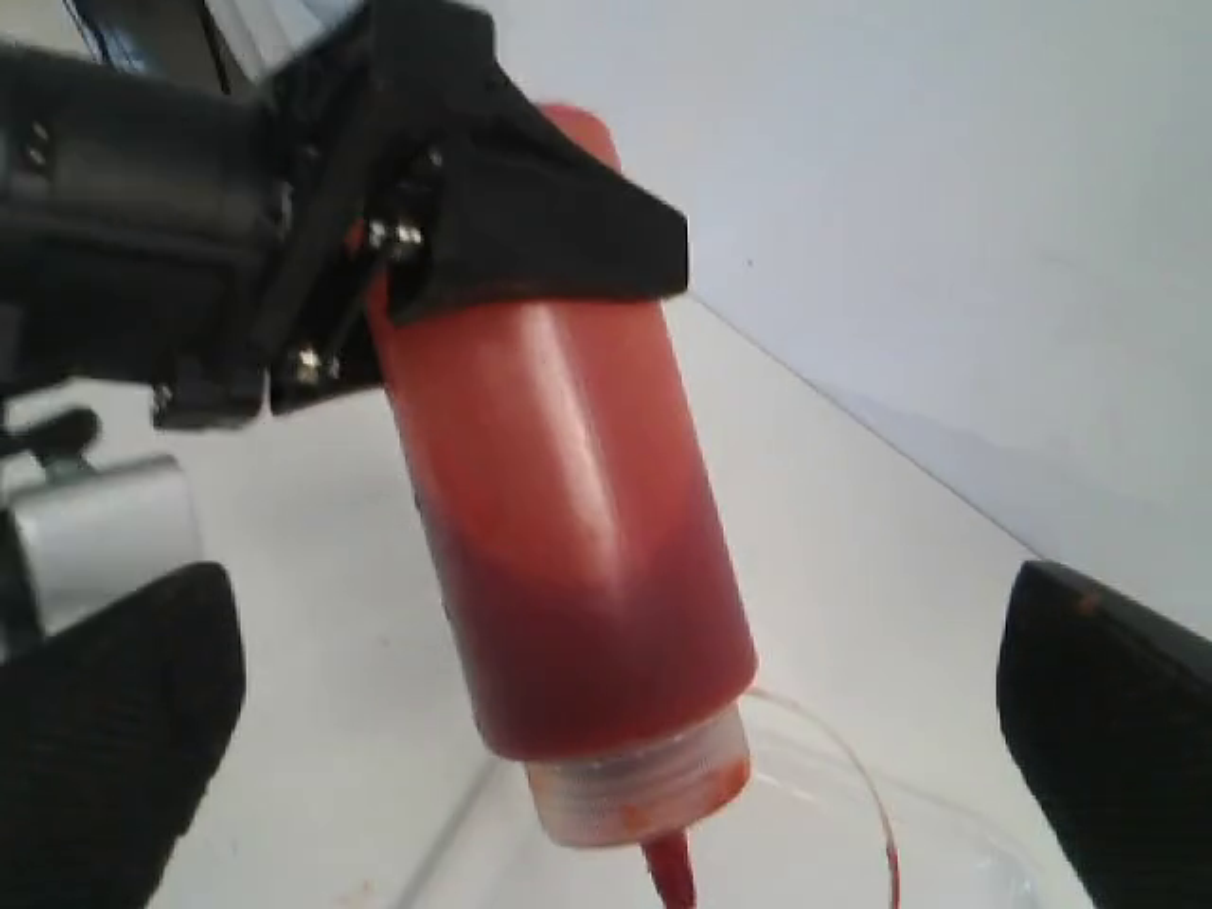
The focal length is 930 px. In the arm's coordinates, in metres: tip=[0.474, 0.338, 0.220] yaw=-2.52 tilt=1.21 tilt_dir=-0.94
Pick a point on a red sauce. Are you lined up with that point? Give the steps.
Red sauce: at (597, 665)
Where the gripper would land if lowered vertically: (616, 850)
Offset right in the picture ≈ -0.003 m
Offset up in the picture ≈ 0.020 m
Picture right, in the arm's axes = (cos(yaw), sin(yaw)) = (cos(-2.52), sin(-2.52)) = (-0.813, -0.582)
Picture up, in the arm's axes = (-sin(yaw), cos(yaw)) = (0.582, -0.813)
Move = offset right × picture right + offset up × picture up = -0.003 × (-0.813, -0.582) + 0.020 × (0.582, -0.813) = (0.014, -0.015) m
Goal = tip + move = (0.474, 0.338) + (0.014, -0.015) = (0.488, 0.323) m
Length of the move = √(0.014² + (-0.015)²) = 0.021 m
Lined up (within 0.02 m)? 0.021 ≥ 0.02, so no
